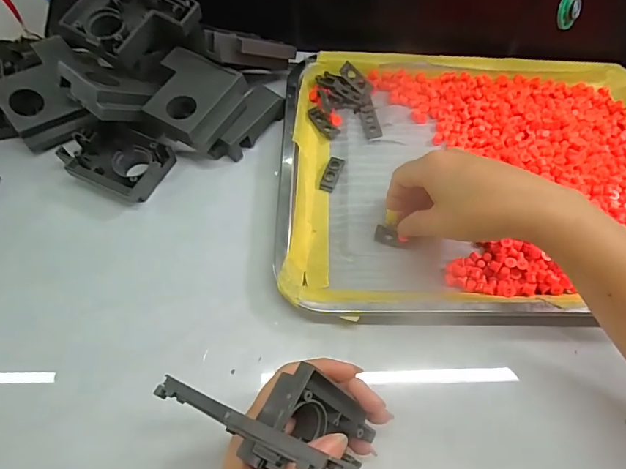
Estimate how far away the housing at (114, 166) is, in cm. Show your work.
Edge pixels: (57, 148), (152, 192)
True size ≈ 8.7 cm
Size in pixels = √((152 − 57)² + (192 − 148)²) = 105 px
Focal length ≈ 430 px
Distance from the camera = focal length × true size ÷ size in pixels = 430 × 8.7 ÷ 105 = 35.6 cm
